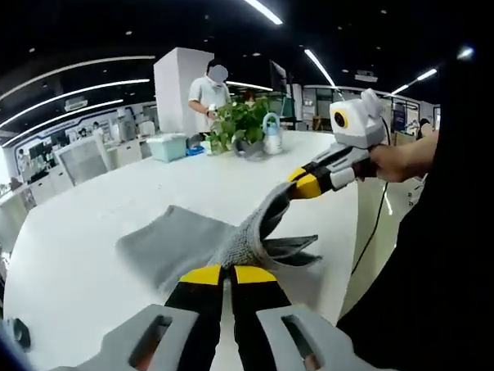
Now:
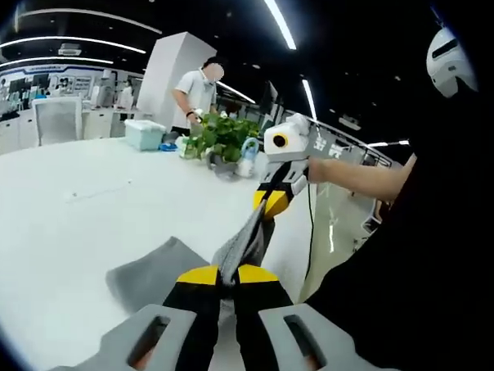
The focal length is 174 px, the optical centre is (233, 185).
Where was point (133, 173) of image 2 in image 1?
[163, 179]
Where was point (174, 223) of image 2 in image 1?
[204, 208]
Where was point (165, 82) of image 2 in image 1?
[178, 99]
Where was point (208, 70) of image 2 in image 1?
[213, 74]
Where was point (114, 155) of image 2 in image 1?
[143, 172]
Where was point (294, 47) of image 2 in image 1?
[280, 22]
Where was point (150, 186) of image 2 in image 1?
[180, 185]
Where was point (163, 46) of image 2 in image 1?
[162, 67]
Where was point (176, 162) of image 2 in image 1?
[204, 160]
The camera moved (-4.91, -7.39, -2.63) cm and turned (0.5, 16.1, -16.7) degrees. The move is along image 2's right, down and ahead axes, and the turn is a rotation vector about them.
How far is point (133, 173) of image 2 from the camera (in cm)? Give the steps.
Match in image 1: (163, 179)
Lens distortion: too large to triangulate
Depth ≈ 57.4 cm
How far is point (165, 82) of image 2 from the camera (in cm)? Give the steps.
Match in image 1: (178, 99)
Lens distortion: too large to triangulate
Depth ≈ 271.9 cm
